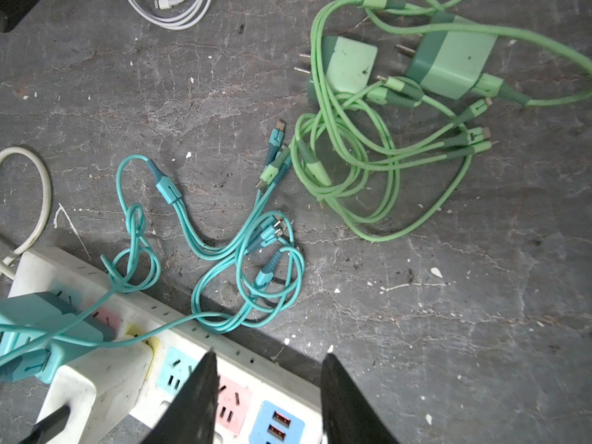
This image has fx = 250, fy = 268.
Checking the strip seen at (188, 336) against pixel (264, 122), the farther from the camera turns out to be pixel (264, 122).
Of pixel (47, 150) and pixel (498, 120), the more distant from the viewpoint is pixel (47, 150).
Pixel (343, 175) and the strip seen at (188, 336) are 17.9 cm apart.
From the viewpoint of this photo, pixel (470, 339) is 20.4 cm away.
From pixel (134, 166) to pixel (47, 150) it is 11.1 cm.
